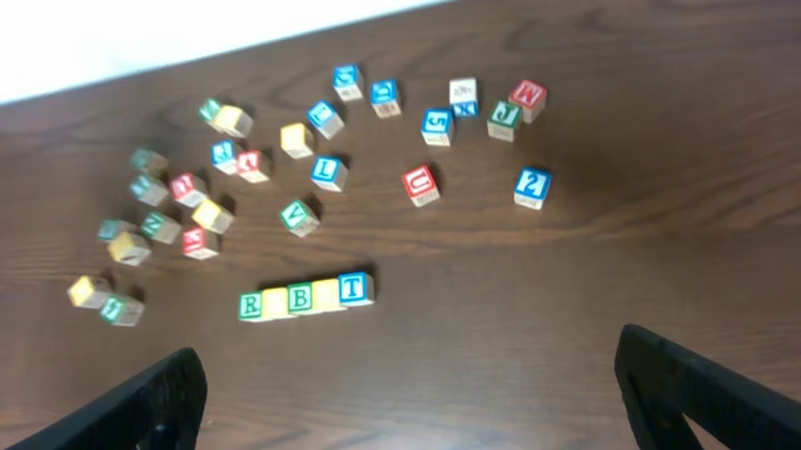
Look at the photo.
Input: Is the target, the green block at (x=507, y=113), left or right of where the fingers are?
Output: It's right for the green block at (x=507, y=113).
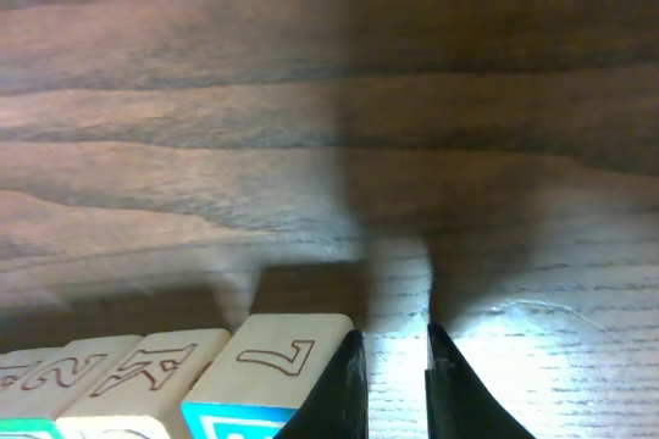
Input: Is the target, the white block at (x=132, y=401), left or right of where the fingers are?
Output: It's left for the white block at (x=132, y=401).
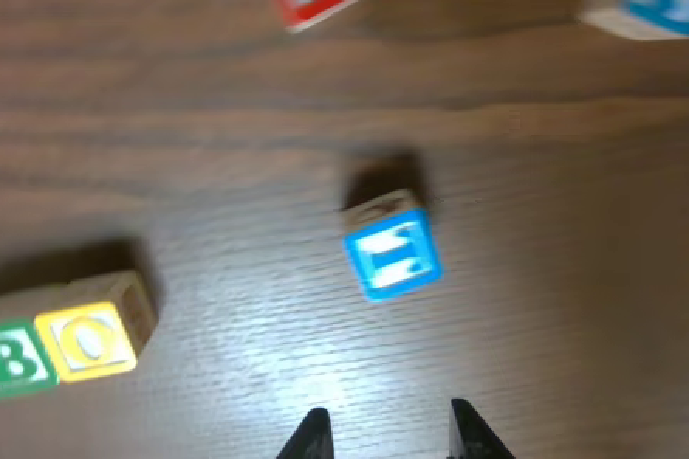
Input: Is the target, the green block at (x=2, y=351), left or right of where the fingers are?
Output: It's left for the green block at (x=2, y=351).
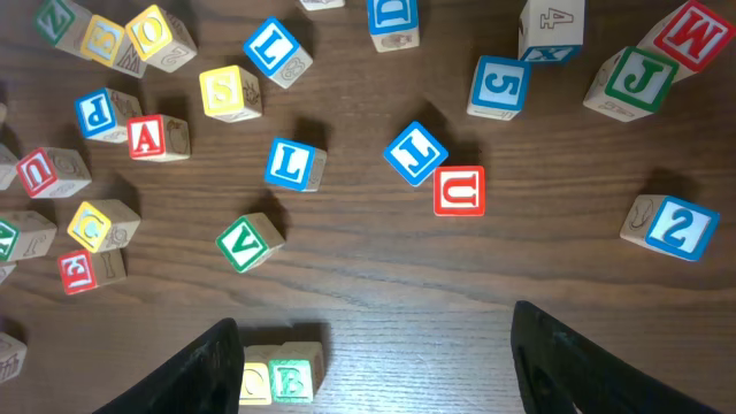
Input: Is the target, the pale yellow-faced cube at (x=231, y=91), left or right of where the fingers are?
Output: It's left for the pale yellow-faced cube at (x=231, y=91).
